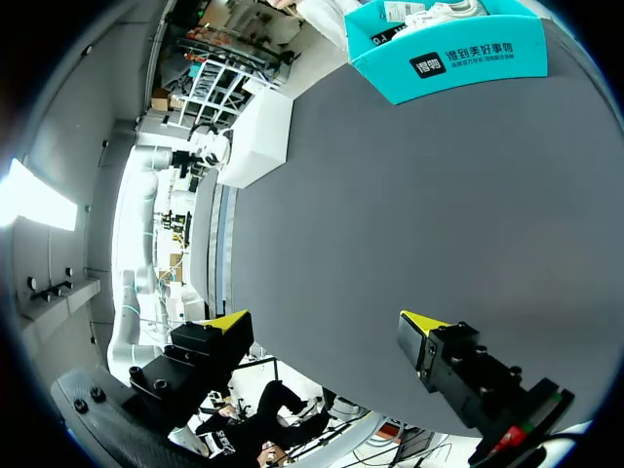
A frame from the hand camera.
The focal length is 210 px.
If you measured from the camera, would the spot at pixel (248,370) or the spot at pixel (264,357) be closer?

The spot at pixel (264,357), I think.

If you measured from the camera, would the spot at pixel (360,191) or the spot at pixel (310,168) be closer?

The spot at pixel (360,191), I think.

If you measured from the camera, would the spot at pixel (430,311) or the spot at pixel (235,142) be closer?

The spot at pixel (430,311), I think.

